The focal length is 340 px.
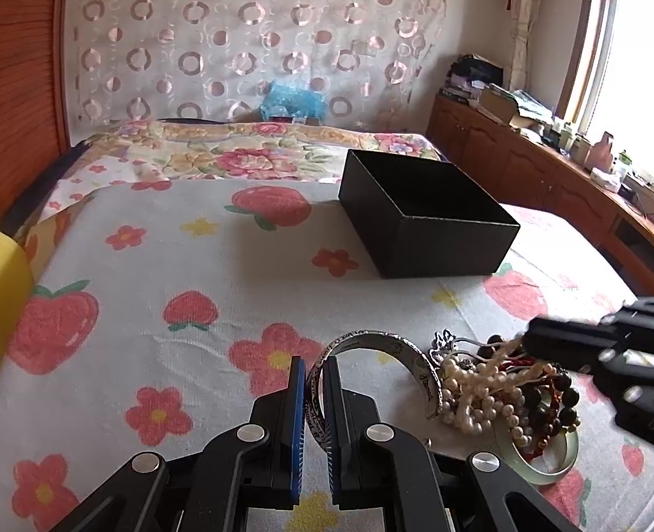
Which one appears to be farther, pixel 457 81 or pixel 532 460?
pixel 457 81

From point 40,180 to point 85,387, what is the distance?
0.927 m

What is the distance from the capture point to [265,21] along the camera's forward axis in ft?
5.106

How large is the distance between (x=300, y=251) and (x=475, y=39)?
8.006 feet

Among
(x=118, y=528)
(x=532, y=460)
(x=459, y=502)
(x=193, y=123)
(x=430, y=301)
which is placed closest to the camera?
(x=118, y=528)

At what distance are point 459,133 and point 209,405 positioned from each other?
2168 millimetres

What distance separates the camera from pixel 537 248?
36.6 cm

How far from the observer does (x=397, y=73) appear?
1890 mm

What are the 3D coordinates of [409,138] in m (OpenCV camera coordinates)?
(0.376, -0.578, 1.430)

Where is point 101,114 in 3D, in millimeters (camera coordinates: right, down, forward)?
(-1355, -947, 1585)

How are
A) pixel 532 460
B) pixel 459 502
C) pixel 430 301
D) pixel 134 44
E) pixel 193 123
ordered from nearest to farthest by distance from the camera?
pixel 459 502 → pixel 532 460 → pixel 430 301 → pixel 193 123 → pixel 134 44

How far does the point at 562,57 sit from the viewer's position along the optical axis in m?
1.374

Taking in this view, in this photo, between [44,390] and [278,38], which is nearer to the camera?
[44,390]

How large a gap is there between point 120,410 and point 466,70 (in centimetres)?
238.6

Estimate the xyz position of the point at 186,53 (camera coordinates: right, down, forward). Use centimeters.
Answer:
(-78.7, -123.0, 154.3)

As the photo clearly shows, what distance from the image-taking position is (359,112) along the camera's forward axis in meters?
2.027

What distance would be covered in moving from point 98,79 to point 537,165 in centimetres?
243.4

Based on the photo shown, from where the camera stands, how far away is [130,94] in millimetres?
1584

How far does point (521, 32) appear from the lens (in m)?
1.488

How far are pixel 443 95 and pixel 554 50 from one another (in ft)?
2.863

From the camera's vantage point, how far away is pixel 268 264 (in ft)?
0.824

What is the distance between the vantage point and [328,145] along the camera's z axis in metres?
1.278

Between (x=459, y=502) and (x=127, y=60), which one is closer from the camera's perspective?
(x=459, y=502)
